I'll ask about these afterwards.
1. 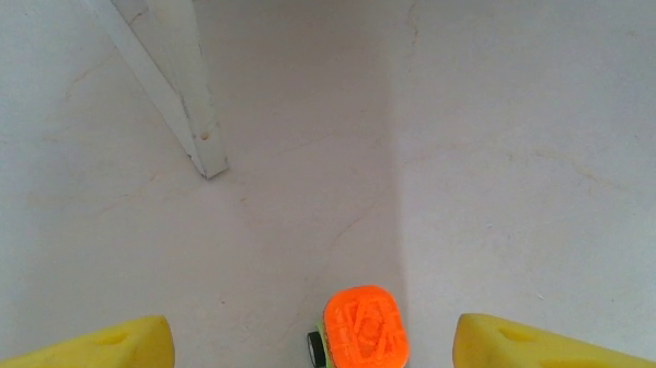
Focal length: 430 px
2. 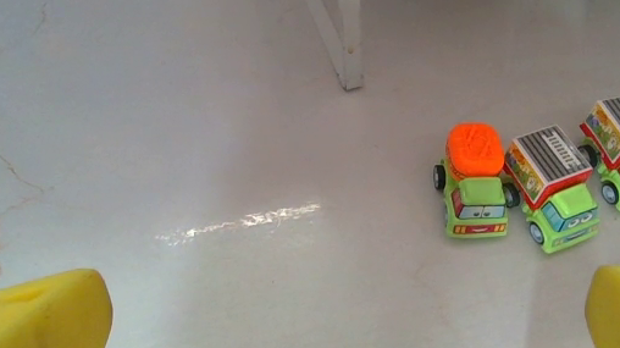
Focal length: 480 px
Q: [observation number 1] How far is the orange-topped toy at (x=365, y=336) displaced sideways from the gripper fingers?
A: Right: 1.7 centimeters
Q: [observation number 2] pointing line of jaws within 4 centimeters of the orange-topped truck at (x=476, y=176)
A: Nope
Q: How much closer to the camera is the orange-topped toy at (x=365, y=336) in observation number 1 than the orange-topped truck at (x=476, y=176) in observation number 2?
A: 9.0 centimeters
